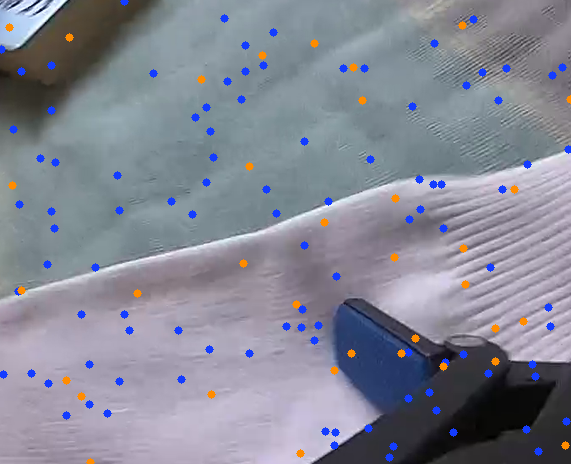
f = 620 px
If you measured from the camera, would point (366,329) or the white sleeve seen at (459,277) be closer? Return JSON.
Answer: {"result": "point (366,329)"}
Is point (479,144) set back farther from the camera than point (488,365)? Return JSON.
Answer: {"result": true}
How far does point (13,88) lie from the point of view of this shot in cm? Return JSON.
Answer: {"result_cm": 32.1}
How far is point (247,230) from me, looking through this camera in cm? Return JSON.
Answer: {"result_cm": 18.9}
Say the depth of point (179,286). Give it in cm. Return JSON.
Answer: {"result_cm": 18.6}
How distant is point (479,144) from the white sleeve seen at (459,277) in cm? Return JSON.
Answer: {"result_cm": 4.3}
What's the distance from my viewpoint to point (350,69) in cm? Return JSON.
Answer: {"result_cm": 21.4}
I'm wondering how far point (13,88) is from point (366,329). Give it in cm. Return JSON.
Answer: {"result_cm": 27.4}
